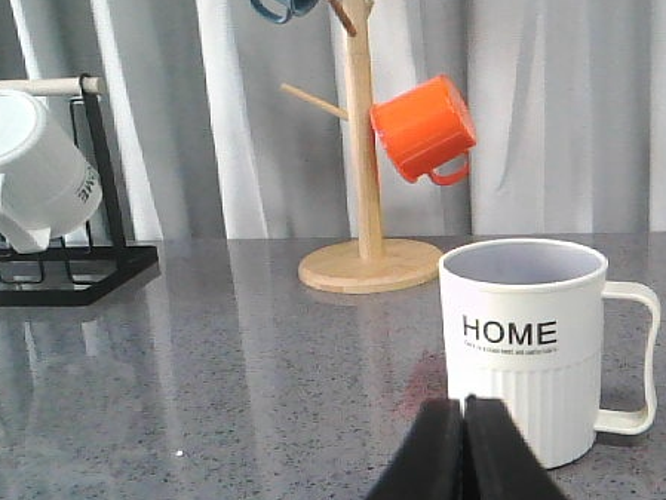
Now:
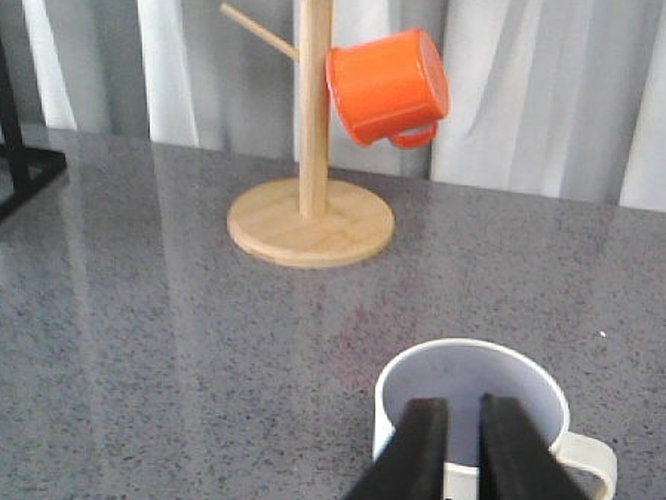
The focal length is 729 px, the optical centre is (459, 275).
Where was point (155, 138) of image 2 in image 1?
[230, 236]
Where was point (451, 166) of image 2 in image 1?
[490, 221]
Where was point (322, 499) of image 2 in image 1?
[405, 421]
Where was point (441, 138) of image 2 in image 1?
[477, 195]
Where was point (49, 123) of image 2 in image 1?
[139, 238]
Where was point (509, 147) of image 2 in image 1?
[539, 190]
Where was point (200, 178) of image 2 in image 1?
[271, 253]
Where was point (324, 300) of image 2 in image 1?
[388, 310]
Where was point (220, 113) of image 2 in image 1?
[284, 207]
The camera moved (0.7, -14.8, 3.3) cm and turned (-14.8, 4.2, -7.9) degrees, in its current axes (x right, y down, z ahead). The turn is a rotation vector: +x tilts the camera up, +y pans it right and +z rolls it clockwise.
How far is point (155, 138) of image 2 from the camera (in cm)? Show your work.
Same point in image 1: (230, 236)
Lens distortion: small
With the camera's turn undone = (230, 236) rotated by (14.8, -4.2, 7.9) degrees = (177, -2)
Parallax in y = -2 - 138 = -140 px
Pixels from centre = -2 - 275 = -277 px
Depth = (focal length × move down - pixels from centre × move ahead) / parallax = (729 × (-14.8) - (-277) × 3.3) / (-140) = (-10789.2 - (-914.1)) / (-140) = -9875.1 / (-140) = 70.5 cm
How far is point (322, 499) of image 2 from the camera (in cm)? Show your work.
Same point in image 1: (405, 421)
Lens distortion: small
With the camera's turn undone = (405, 421) rotated by (14.8, -4.2, 7.9) degrees = (346, 219)
Parallax in y = 219 - 499 = -280 px
Pixels from centre = 219 - 275 = -56 px
Depth = (focal length × move down - pixels from centre × move ahead) / parallax = (729 × (-14.8) - (-56) × 3.3) / (-280) = (-10789.2 - (-184.8)) / (-280) = -10604.4 / (-280) = 37.9 cm
